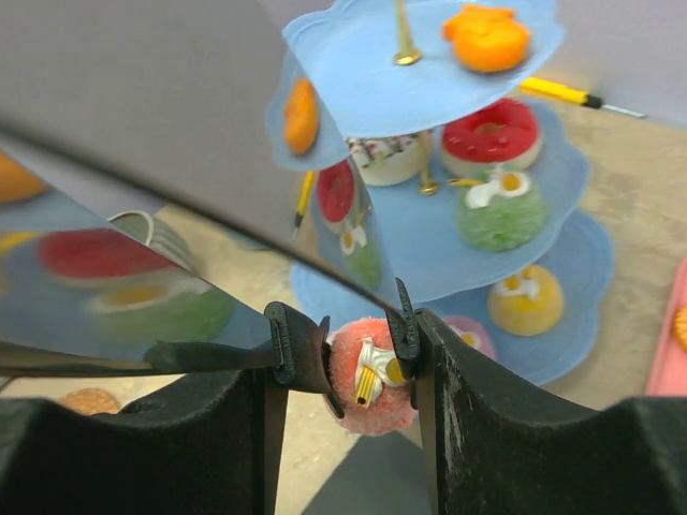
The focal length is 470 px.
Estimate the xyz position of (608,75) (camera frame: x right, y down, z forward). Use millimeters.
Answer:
(276, -190, 478)

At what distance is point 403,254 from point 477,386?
207mm

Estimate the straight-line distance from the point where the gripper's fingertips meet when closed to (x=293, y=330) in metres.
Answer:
0.036

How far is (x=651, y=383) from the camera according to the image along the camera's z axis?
29.8cm

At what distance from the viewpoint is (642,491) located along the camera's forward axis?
1.28 inches

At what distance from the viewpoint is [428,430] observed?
0.105 metres

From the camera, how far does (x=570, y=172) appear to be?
0.292 m

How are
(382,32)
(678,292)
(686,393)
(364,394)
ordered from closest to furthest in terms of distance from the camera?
1. (364,394)
2. (382,32)
3. (686,393)
4. (678,292)

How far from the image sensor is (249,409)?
0.270 feet

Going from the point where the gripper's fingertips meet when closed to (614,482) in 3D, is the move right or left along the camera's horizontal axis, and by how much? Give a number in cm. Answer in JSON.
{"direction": "right", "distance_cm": 1.9}

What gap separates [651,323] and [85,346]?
36.5 centimetres

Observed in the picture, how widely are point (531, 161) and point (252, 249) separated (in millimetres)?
286

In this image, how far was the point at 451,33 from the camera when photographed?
0.772 ft

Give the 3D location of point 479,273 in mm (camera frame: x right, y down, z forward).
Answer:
(80, 9, 271)

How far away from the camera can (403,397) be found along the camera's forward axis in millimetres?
128

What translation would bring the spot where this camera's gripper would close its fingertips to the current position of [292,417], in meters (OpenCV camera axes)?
(-0.042, 0.107, 0.211)

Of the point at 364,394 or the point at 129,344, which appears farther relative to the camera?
the point at 364,394

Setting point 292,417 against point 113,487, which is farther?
point 292,417

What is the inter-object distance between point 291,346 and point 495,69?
0.173 meters

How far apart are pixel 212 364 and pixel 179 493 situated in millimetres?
32

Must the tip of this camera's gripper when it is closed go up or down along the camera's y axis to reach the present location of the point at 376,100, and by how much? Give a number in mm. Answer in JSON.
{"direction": "up", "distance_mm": 95}

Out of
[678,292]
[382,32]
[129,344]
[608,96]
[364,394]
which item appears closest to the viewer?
[129,344]

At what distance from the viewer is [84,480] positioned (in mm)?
39

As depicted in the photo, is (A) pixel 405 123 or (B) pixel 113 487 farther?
(A) pixel 405 123

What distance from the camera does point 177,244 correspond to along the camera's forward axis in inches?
18.89

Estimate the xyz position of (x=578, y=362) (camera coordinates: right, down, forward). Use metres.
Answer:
(0.164, 0.073, 0.318)

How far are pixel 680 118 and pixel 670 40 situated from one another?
0.076 metres
